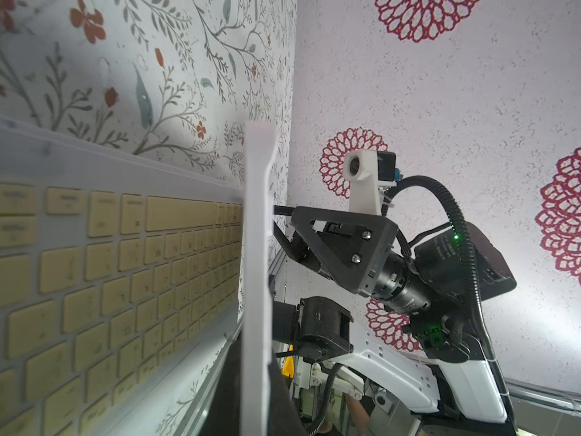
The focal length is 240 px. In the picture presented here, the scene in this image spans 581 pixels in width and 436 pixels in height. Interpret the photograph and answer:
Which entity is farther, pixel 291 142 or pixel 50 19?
pixel 291 142

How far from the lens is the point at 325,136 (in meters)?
0.66

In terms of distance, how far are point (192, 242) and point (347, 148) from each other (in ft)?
1.85

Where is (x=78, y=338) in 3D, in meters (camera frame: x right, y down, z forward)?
(-0.090, 0.048, 0.092)

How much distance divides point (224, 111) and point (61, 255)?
0.19 metres

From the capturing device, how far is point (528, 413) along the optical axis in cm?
68.0

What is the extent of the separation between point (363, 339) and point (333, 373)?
0.237 ft

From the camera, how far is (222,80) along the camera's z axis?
0.23 meters

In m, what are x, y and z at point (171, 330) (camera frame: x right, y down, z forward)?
(-0.081, 0.071, 0.154)

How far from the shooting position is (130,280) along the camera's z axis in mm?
117

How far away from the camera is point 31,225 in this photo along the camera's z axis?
7.3 cm

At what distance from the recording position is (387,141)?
25.25 inches

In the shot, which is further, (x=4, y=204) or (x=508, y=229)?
(x=508, y=229)

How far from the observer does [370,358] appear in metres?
0.40

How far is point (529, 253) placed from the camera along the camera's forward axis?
0.64m

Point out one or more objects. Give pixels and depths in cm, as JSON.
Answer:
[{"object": "pale-yellow-keyed keypad", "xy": [75, 283], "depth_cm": 8.9}]

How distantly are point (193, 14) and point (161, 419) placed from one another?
0.28 m

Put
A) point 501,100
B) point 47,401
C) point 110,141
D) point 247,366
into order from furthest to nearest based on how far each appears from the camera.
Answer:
point 501,100 > point 110,141 > point 47,401 > point 247,366
